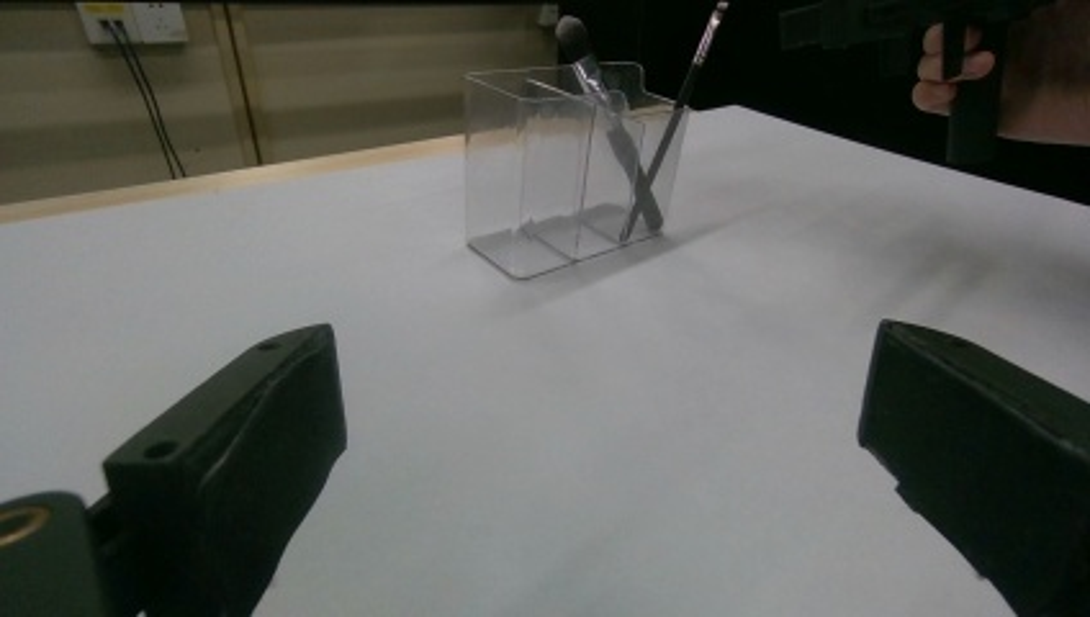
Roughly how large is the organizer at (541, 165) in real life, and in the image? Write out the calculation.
Physical size ~ 13.0 cm
Edges: (466, 170), (674, 170)
Size in the image = 674 - 466 = 208 px
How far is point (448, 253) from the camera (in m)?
0.337
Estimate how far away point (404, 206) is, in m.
0.387
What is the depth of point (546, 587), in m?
0.170
